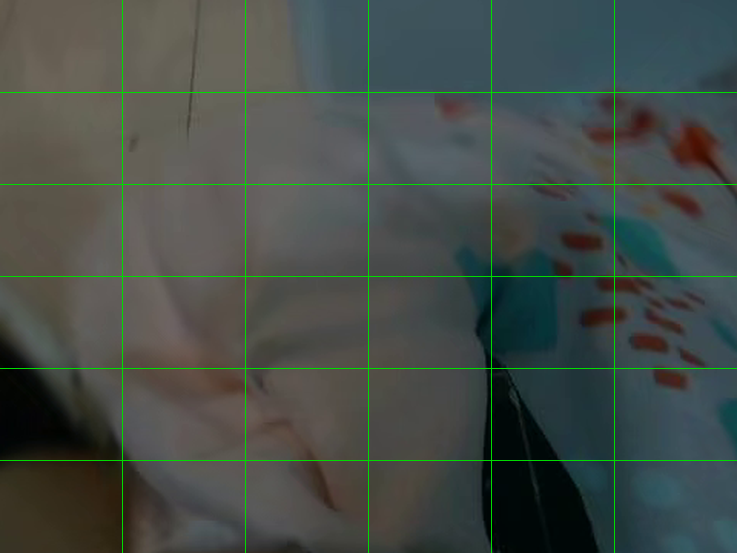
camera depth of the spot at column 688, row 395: 9.7 centimetres
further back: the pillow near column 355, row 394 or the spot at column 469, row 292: The spot at column 469, row 292
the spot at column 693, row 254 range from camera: 14.2 centimetres
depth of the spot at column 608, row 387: 9.9 centimetres
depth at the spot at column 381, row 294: 9.3 centimetres
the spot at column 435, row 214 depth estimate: 11.8 centimetres
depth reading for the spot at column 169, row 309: 10.8 centimetres
